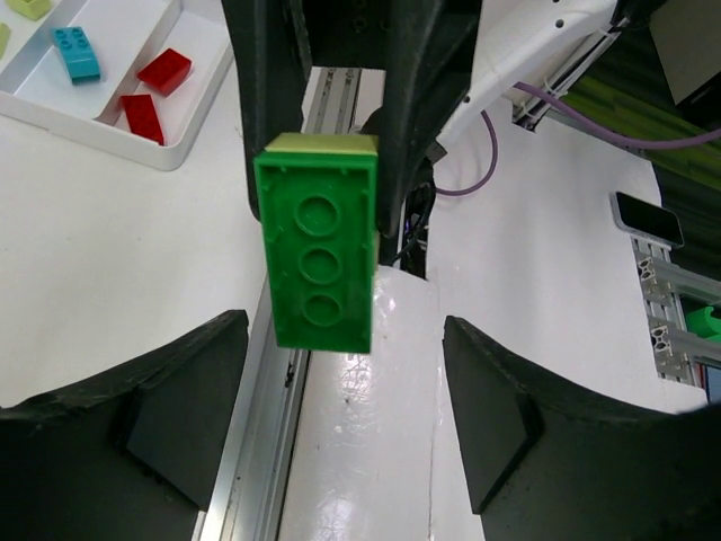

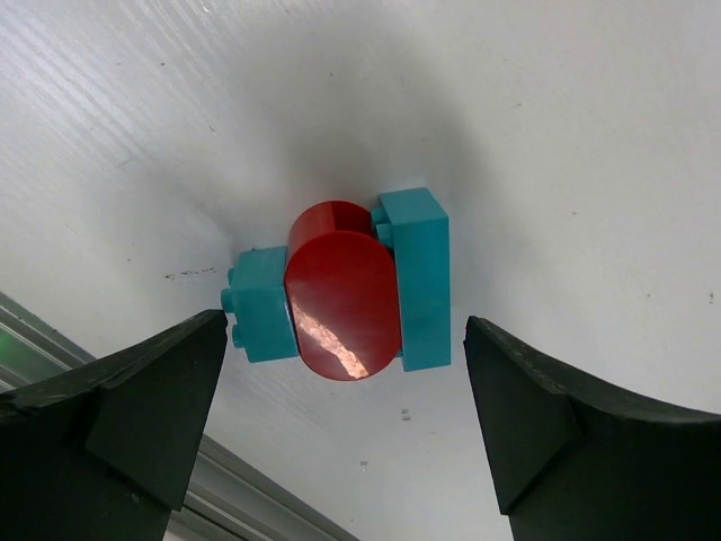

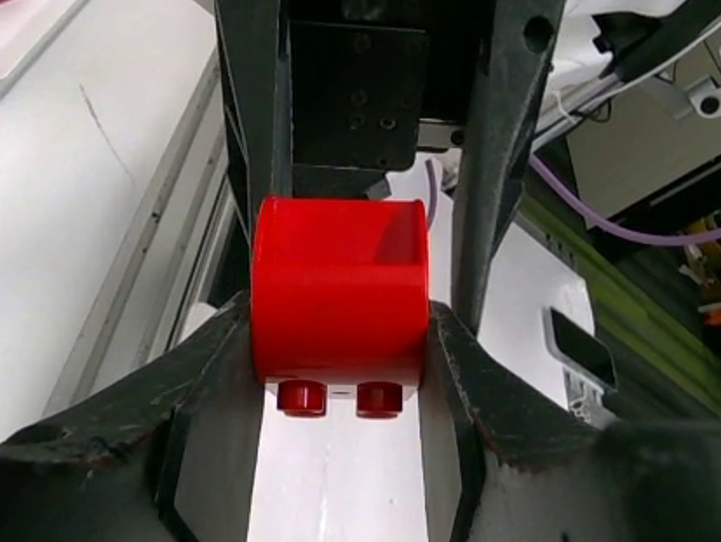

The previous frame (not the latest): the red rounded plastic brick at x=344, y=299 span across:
38 mm
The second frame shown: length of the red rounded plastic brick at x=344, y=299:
68 mm
